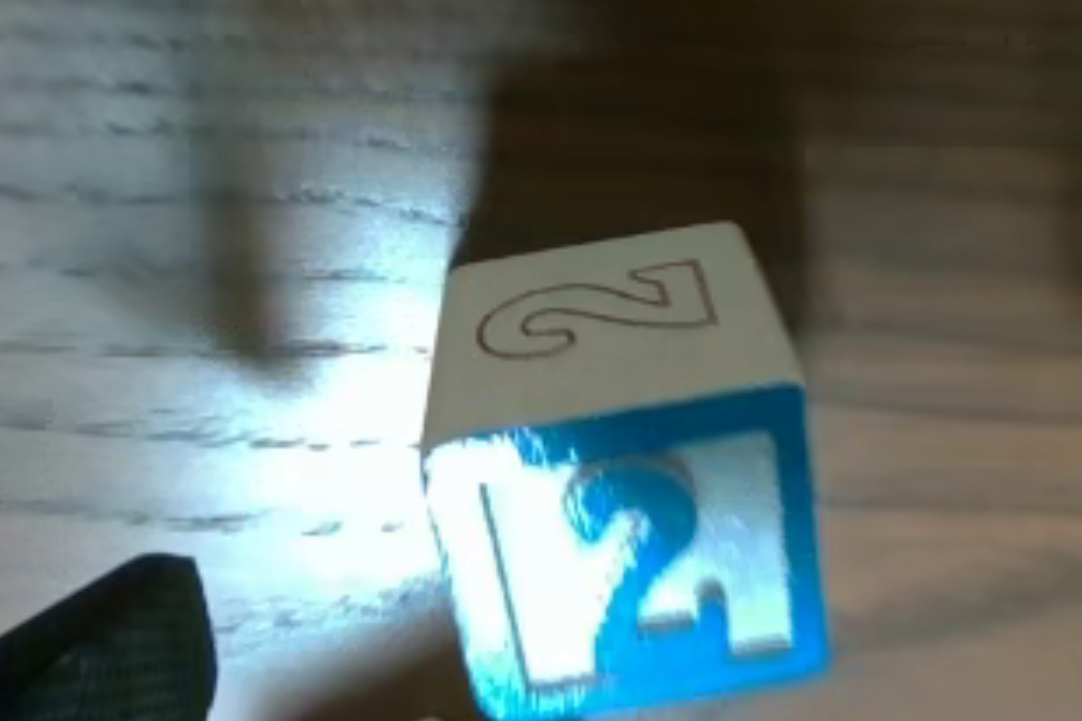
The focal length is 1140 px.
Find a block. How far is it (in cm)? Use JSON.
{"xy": [618, 404], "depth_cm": 8.4}
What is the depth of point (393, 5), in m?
0.100
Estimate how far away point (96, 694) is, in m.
0.080
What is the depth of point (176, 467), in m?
0.116
